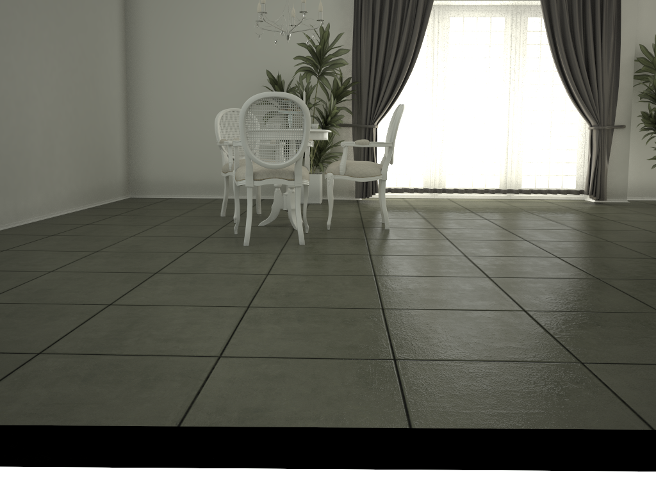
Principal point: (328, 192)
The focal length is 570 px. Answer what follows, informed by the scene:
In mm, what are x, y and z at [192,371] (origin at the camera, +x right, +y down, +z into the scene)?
(-424, 562, 1771)

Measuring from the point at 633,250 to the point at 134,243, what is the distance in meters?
3.48

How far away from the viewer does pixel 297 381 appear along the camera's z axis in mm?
1705

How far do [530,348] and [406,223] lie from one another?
3.11 m

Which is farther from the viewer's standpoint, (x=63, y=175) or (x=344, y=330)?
(x=63, y=175)

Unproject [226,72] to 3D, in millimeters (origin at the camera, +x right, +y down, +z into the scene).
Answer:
(-1293, -1534, 7203)

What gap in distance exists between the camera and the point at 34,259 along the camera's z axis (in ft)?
11.3

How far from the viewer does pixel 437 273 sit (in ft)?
10.3

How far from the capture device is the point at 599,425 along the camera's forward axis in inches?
57.0

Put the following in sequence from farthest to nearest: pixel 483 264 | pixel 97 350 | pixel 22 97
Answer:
pixel 22 97 → pixel 483 264 → pixel 97 350

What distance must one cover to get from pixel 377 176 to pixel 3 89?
3154 millimetres

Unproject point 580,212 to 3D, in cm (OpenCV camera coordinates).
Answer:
(271, 21, 607)

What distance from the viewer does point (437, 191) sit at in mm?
7199

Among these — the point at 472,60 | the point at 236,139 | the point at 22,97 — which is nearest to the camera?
the point at 236,139

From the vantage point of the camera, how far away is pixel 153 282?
2.89 m

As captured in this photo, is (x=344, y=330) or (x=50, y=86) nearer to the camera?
(x=344, y=330)

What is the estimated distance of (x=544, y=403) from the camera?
1.57m

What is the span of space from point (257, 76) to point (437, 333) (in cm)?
559

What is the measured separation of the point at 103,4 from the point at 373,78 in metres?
3.27

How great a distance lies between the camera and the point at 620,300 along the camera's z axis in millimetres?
2617

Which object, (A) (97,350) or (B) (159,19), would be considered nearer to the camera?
(A) (97,350)

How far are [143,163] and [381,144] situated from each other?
12.8 feet

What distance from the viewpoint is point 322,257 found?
3554 mm
